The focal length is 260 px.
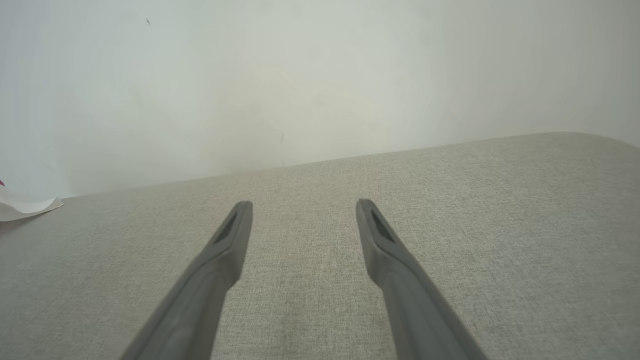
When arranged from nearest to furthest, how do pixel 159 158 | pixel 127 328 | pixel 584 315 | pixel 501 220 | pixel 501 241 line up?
pixel 584 315, pixel 127 328, pixel 501 241, pixel 501 220, pixel 159 158

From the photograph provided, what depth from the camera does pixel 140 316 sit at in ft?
0.542

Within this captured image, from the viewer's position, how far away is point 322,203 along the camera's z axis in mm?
260

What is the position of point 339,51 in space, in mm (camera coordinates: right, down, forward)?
(35, -222, 469)

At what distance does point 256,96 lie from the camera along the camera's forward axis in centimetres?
50.8

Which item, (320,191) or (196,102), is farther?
(196,102)

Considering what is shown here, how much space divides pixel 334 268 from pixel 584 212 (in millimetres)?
208

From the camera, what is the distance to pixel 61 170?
1.987ft

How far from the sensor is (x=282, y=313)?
155 millimetres

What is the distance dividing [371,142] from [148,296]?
0.449 meters

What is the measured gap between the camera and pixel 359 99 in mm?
499

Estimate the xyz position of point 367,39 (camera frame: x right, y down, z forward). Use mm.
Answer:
(81, -238, 458)

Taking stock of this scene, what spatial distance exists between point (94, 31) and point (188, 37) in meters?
0.184

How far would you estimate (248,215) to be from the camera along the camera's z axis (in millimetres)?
103

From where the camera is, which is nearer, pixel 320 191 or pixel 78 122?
pixel 320 191

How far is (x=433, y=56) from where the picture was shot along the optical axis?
0.462m

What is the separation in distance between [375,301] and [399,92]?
42.3 cm

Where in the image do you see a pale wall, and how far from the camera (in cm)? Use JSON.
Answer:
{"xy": [292, 69], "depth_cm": 48.5}
